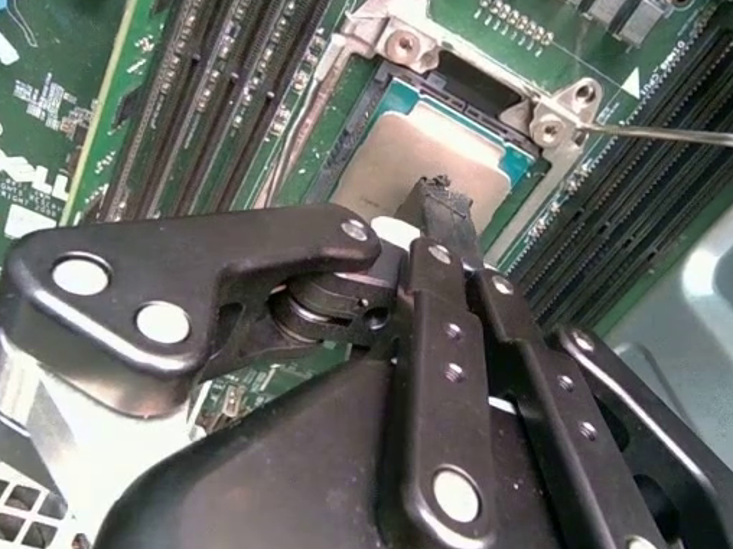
### How far is the surface at (458, 458) from me, looking through this camera?
67 mm

### Distance from camera: which is greater, the surface at (619, 128) or the surface at (205, 450)?
the surface at (619, 128)

### Compute the depth of the surface at (283, 461) in camera coordinates.
64 mm

### Can you estimate how far the surface at (283, 461) is from the surface at (458, 458)?
20 mm

### What's the camera depth reading for the surface at (720, 38)?
141 mm

